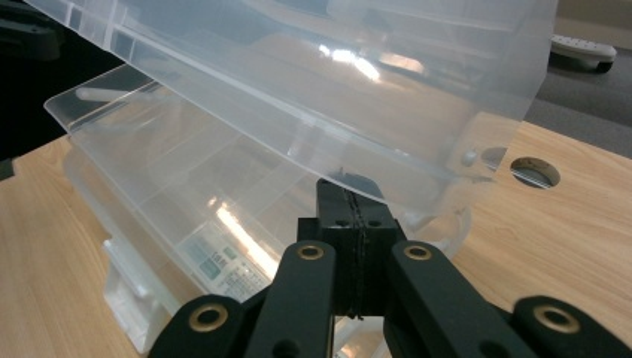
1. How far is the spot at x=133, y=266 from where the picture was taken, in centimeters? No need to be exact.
22 cm
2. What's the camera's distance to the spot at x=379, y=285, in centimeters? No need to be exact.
8 cm
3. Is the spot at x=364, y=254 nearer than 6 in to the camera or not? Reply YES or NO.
YES
